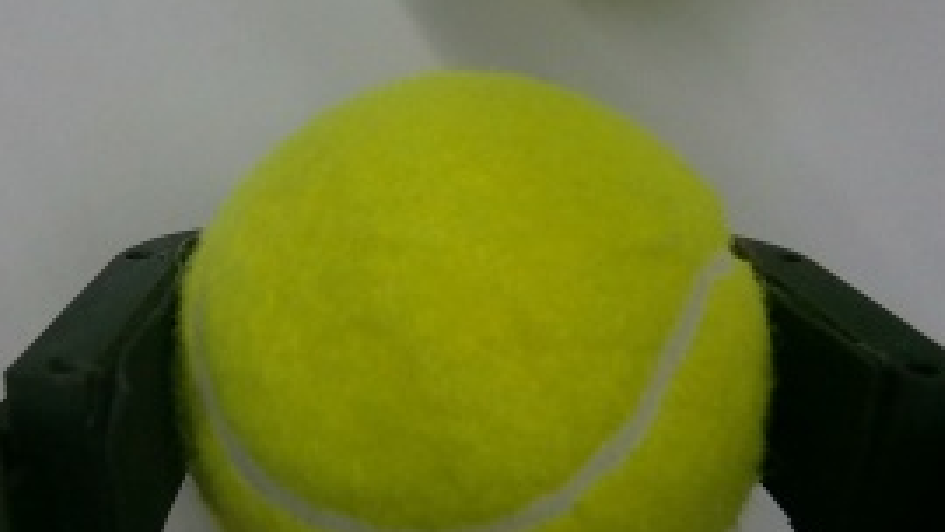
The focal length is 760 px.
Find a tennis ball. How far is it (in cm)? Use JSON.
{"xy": [470, 393], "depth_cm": 6.5}
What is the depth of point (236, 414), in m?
0.072
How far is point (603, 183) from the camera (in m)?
0.074
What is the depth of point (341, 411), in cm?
6.7
